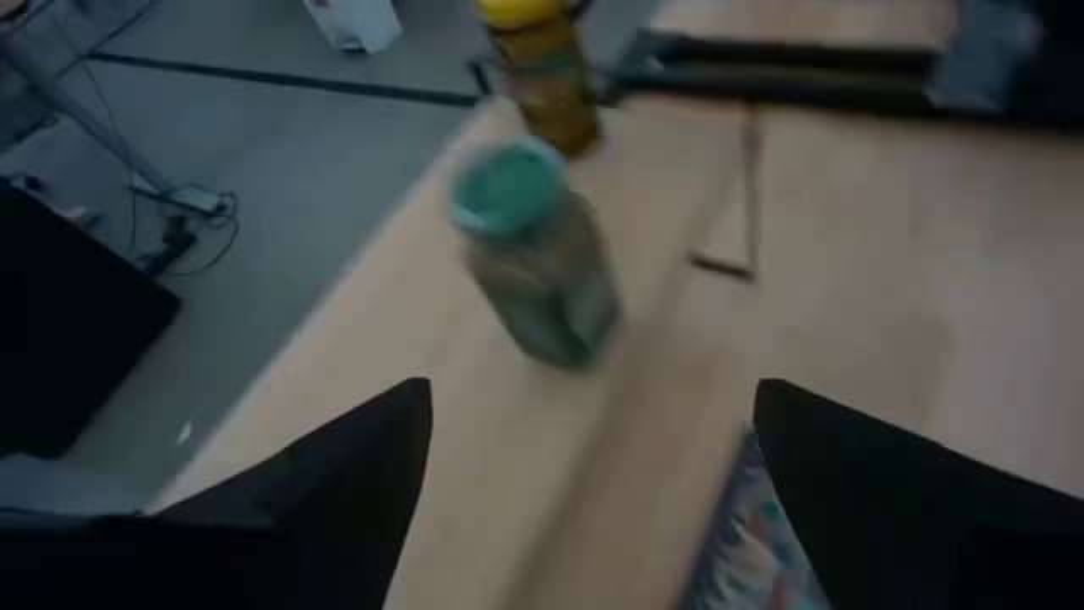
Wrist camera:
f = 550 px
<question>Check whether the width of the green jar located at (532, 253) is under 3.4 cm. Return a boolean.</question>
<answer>false</answer>
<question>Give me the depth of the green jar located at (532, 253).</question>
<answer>The camera is 0.191 m from the green jar located at (532, 253).</answer>
